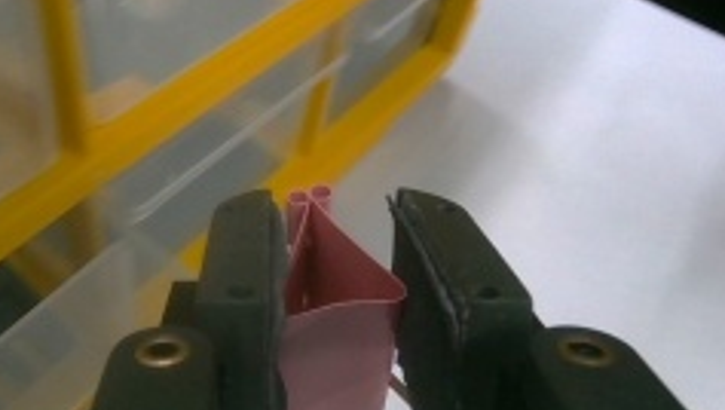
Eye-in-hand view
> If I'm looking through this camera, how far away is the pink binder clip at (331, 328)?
10 centimeters.
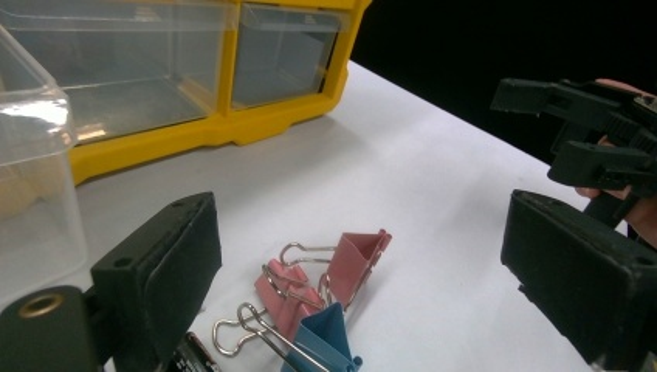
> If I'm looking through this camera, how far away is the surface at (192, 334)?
14 centimeters.
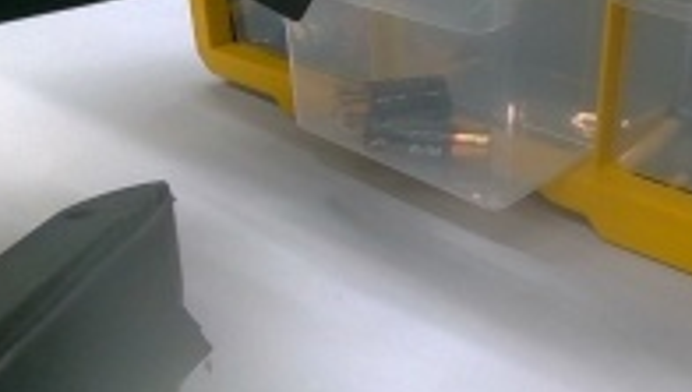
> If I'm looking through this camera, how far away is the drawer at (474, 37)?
23 centimeters.
